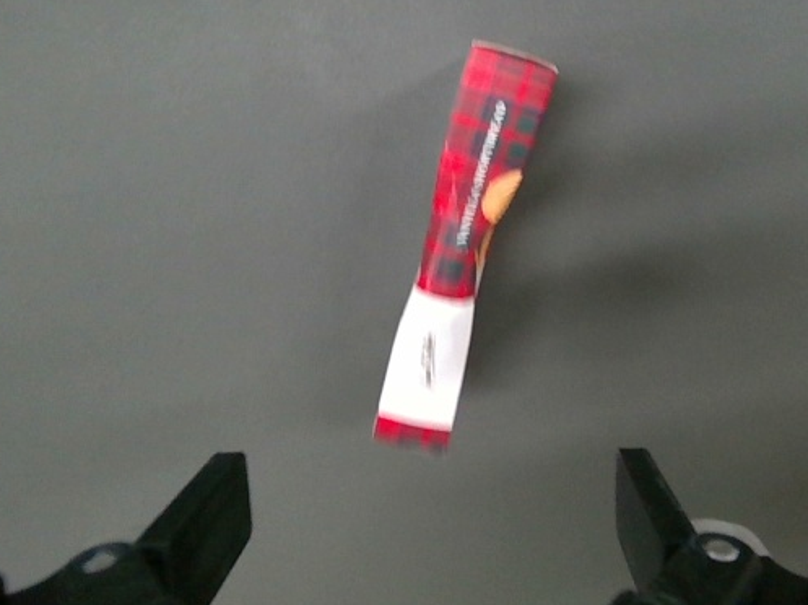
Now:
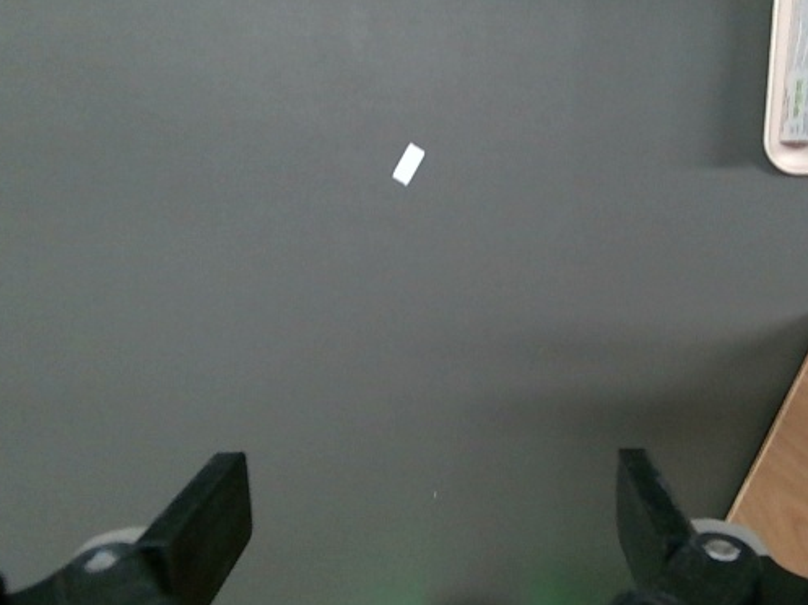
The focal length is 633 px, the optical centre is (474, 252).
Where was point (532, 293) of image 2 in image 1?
[674, 363]
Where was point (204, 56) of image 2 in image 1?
[102, 152]
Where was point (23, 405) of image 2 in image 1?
out of view
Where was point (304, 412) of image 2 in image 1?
[396, 583]
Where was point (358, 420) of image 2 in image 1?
[470, 576]
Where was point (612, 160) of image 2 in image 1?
[758, 144]
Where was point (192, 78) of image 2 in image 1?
[97, 190]
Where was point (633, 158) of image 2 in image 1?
[790, 133]
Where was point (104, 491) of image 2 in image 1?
out of view
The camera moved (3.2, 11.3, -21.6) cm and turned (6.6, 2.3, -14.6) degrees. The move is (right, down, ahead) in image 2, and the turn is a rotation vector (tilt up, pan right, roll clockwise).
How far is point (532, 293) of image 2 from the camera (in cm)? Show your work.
Match in image 1: (674, 363)
Lens distortion: small
With the camera's turn undone = (674, 363) rotated by (-6.6, -2.3, 14.6) degrees = (608, 483)
Parallax in y = 483 − 293 = 190 px
Pixels from centre = 483 − 252 = 231 px
Depth = (focal length × move down − pixels from centre × move ahead) / parallax = (633 × 11.3 − 231 × (-21.6)) / 190 = (7152.9 − (-4989.6)) / 190 = 12142.5 / 190 = 63.9 cm
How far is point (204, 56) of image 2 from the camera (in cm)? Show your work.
Match in image 1: (102, 152)
Lens distortion: small
With the camera's turn undone = (102, 152) rotated by (-6.6, -2.3, 14.6) degrees = (104, 130)
Parallax in x = 104 − 204 = -100 px
Pixels from centre = 104 − 474 = -370 px
Depth = (focal length × move right − pixels from centre × move ahead) / parallax = (633 × 3.2 − (-370) × (-21.6)) / (-100) = (2025.6 − 7992) / (-100) = -5966.4 / (-100) = 59.7 cm
